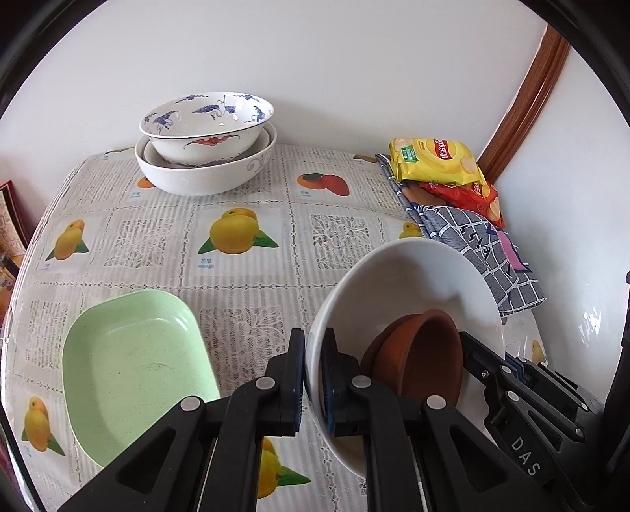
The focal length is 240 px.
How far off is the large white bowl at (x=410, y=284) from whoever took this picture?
approx. 0.131 m
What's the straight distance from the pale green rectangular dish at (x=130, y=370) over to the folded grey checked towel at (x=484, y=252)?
approx. 0.497 m
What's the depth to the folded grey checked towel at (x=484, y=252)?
approx. 0.331 m
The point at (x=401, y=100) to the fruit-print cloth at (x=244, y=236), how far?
approx. 0.413 m
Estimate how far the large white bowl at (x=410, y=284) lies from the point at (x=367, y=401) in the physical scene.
approx. 0.081 m
